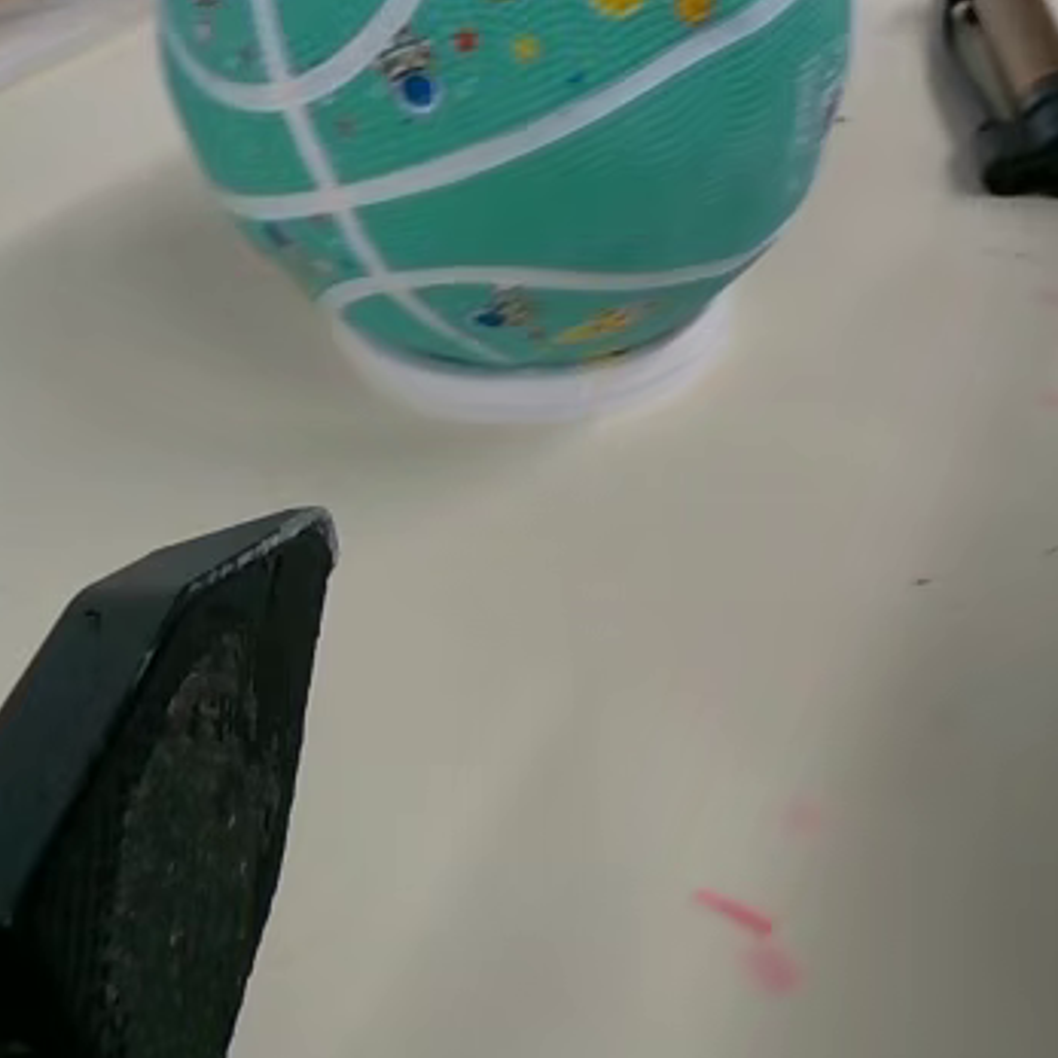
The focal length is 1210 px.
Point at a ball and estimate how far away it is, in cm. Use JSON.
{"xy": [516, 25], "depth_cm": 22.2}
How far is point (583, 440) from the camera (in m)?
0.299
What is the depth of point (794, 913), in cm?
19.9
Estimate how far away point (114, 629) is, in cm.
6.9
